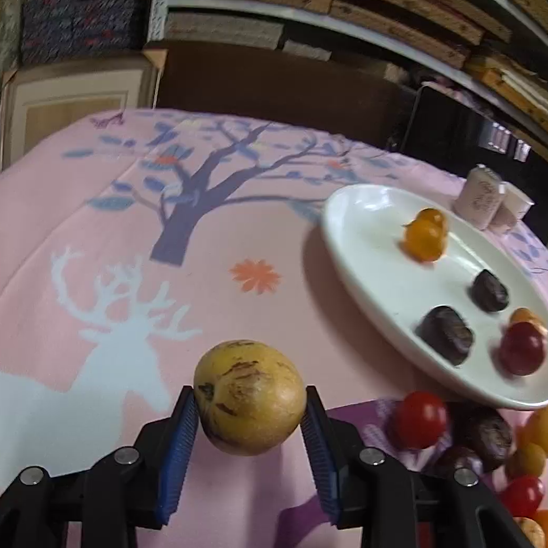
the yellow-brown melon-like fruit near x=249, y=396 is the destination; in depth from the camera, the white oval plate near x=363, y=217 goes closer
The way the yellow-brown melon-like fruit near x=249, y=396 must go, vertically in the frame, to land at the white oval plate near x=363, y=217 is up.
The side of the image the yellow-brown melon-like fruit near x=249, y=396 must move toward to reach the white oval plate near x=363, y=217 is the right.
